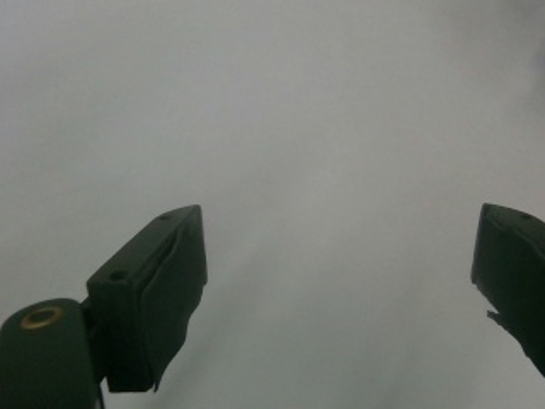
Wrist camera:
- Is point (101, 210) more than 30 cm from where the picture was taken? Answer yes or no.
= No
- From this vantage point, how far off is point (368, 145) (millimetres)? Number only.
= 205
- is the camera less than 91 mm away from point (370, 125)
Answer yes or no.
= No
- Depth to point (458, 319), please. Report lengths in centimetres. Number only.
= 18.1
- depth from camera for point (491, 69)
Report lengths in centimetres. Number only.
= 24.6
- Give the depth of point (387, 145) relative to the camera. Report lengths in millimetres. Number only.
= 207
